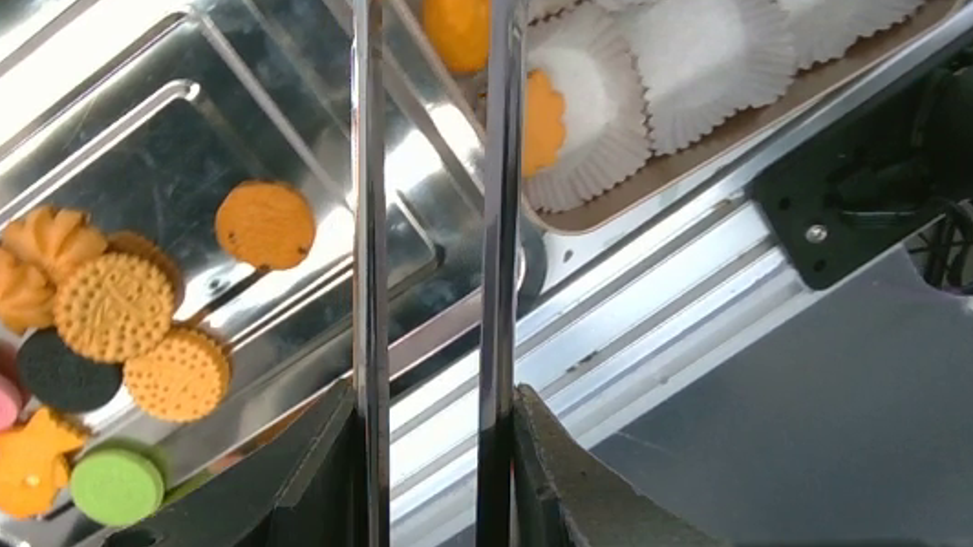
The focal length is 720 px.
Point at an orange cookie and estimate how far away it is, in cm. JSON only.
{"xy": [116, 306], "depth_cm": 31.1}
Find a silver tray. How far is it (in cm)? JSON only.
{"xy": [119, 44], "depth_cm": 28.9}
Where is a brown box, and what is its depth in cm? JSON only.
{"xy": [811, 85], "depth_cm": 28.3}
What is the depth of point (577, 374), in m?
0.372
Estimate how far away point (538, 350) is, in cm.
36.5
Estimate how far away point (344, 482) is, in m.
0.120
